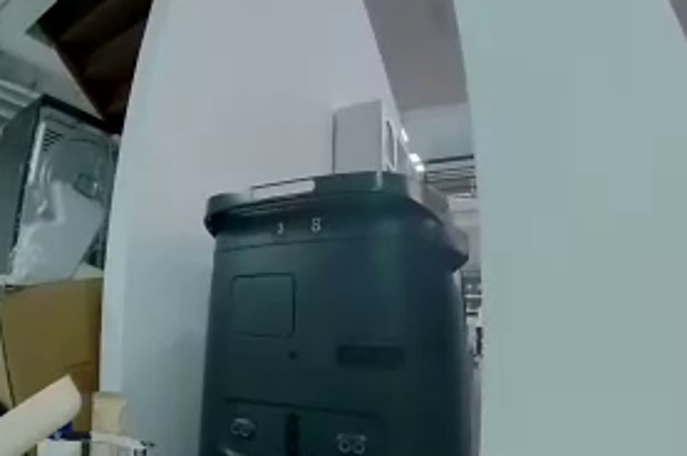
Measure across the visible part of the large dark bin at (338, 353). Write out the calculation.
Actual size ~ 52.7 cm
Edge pixels: (210, 326), (463, 328)
Size in pixels = sqrt((463 - 210)**2 + (328 - 326)**2) = 253 px
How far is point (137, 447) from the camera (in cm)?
34.1
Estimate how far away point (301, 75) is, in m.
1.657
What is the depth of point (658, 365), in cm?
22.1
